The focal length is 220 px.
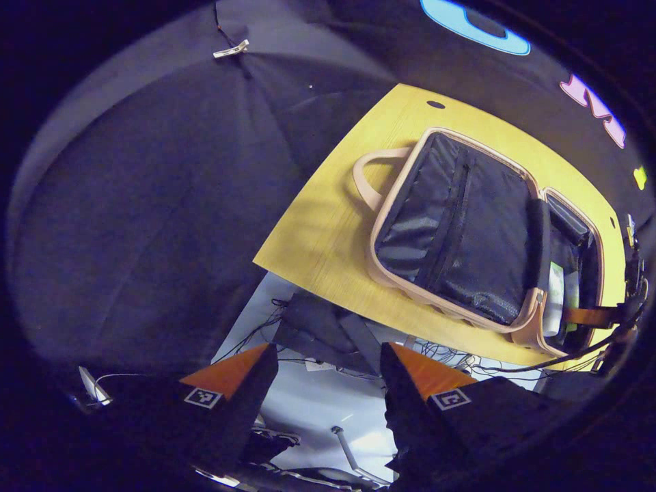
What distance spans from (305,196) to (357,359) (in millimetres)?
506

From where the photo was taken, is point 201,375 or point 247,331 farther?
point 247,331

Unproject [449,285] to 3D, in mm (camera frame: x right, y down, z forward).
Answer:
(131, 48, 206)

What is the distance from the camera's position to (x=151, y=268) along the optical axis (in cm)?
44.0

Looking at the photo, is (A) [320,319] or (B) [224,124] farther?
(A) [320,319]

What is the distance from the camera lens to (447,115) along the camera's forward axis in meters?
0.429

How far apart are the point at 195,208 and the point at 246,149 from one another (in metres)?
0.217

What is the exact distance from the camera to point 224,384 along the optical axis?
7.7cm

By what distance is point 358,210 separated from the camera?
30.8cm

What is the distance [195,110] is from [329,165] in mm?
348

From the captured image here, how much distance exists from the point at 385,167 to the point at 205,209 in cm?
46.1

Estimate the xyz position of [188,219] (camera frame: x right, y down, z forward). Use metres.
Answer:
(-0.363, -0.079, 0.485)

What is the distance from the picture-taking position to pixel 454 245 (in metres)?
0.223

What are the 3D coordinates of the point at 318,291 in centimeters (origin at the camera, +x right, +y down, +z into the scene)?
(-1.2, 6.4, 26.7)

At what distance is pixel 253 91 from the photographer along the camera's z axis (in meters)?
0.392

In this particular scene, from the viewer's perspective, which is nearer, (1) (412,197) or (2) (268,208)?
(1) (412,197)

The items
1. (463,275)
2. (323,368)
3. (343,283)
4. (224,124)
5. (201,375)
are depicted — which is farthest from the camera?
(323,368)

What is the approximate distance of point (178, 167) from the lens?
381mm

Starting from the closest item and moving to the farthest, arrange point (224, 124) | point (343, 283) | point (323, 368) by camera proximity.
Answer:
point (343, 283) < point (224, 124) < point (323, 368)

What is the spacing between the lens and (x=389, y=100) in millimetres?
455

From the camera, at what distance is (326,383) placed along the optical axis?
898 millimetres

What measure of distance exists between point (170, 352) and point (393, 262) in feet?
3.138

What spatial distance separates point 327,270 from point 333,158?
0.222 m
